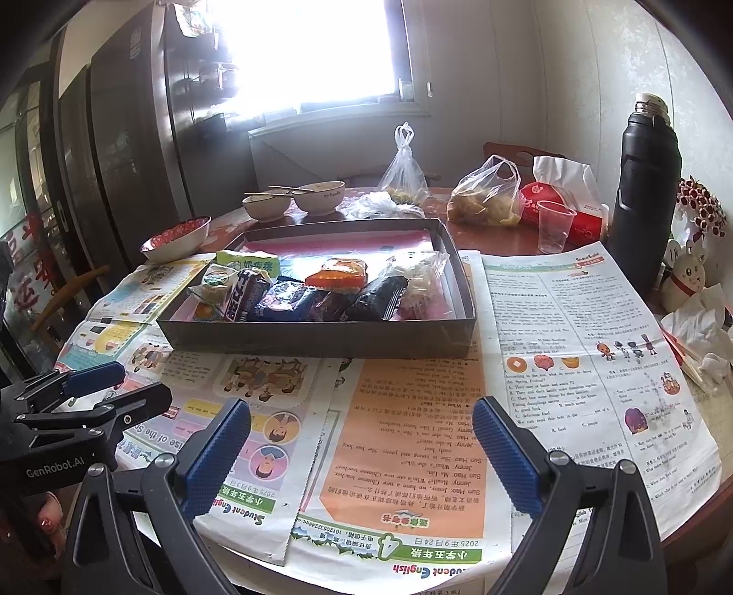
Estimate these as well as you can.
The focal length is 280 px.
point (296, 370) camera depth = 22.6 centimetres
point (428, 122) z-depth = 107.7 centimetres
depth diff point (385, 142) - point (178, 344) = 91.9 centimetres
